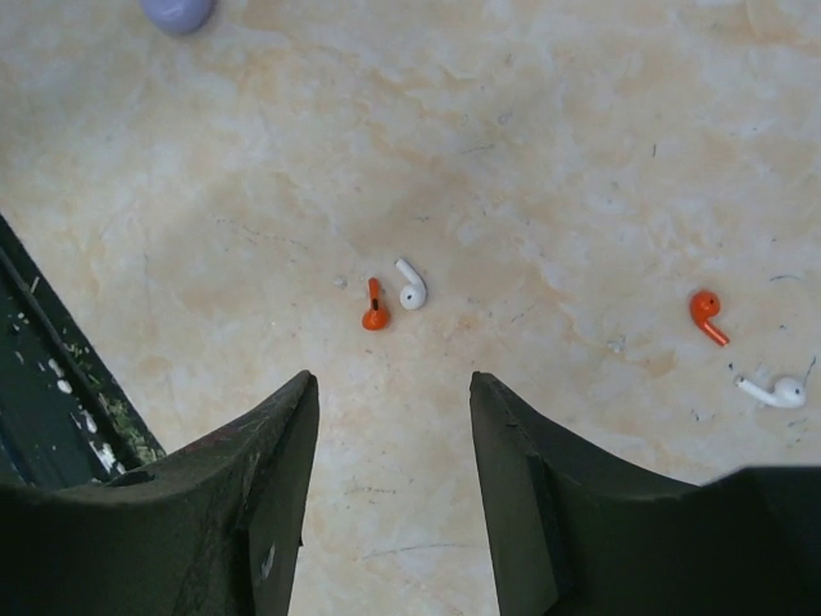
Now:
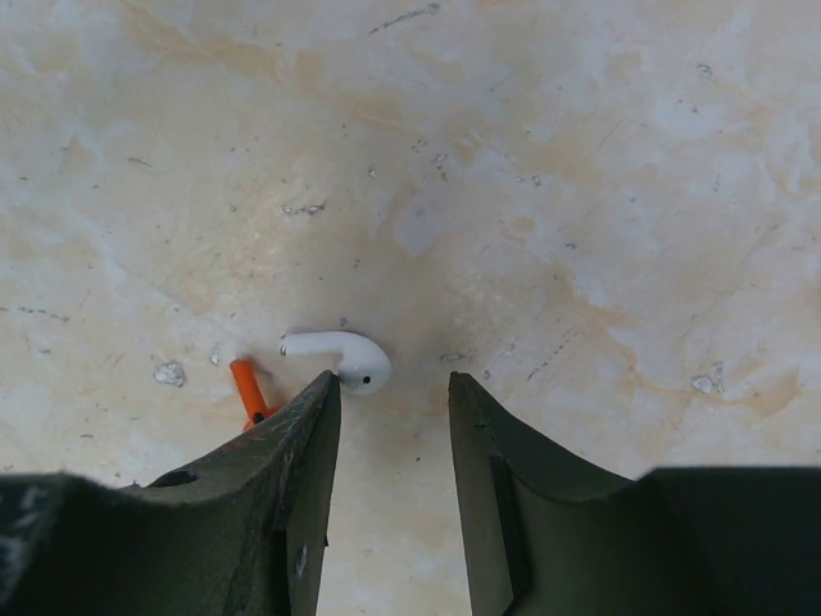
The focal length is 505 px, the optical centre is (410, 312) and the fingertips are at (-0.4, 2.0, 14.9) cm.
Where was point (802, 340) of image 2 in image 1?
[675, 332]
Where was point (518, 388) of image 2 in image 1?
[506, 325]
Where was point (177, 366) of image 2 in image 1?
[344, 279]
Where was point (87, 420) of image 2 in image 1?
[297, 296]
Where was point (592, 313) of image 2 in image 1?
[550, 292]
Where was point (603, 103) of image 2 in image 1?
[563, 192]
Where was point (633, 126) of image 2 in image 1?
[577, 204]
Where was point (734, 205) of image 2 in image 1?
[632, 249]
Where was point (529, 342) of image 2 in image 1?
[514, 300]
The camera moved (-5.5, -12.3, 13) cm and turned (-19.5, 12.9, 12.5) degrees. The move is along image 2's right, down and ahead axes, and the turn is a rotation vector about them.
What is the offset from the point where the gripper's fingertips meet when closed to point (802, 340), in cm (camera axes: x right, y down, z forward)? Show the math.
Same point in image 1: (675, 332)
Lens distortion: small
Without the rotation = (675, 332) rotated by (19.5, -12.9, -12.5) degrees = (534, 116)
Parallax in x = 534 - 802 = -268 px
Pixels from centre = 534 - 410 = 124 px
Depth = (focal length × move right - pixels from centre × move ahead) / parallax = (505 × (-5.5) - 124 × 13) / (-268) = (-2777.5 - 1612) / (-268) = -4389.5 / (-268) = 16.4 cm
Right of the camera ≈ 12.9 cm
Down from the camera ≈ 0.9 cm
From the fingertips = (right, down, depth) - fingertips = (12.9, 0.9, 16.4) - (-0.4, 2.0, 14.9) = (13.3, -1.1, 1.5) cm
Would closing now pinch that exact spot? no
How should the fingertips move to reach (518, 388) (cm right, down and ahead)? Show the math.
Same point in image 1: (506, 325)
Lens distortion: small
Without the rotation = (506, 325) rotated by (19.5, -12.9, -12.5) degrees = (374, 140)
Parallax in y = 140 - 388 = -248 px
Pixels from centre = 140 - 312 = -172 px
Depth = (focal length × move down - pixels from centre × move ahead) / parallax = (505 × (-12.3) - (-172) × 13) / (-248) = (-6211.5 - (-2236)) / (-248) = -3975.5 / (-248) = 16.0 cm
Right of the camera = (x - centre x) × depth / focal length = (518 - 410) × 16.0 / 505 = 3.4 cm
Down from the camera = (y - centre y) × depth / focal length = (388 - 312) × 16.0 / 505 = 2.4 cm
From the fingertips = (right, down, depth) - fingertips = (3.4, 2.4, 16.0) - (-0.4, 2.0, 14.9) = (3.8, 0.4, 1.1) cm
Would closing now pinch that exact spot? maybe
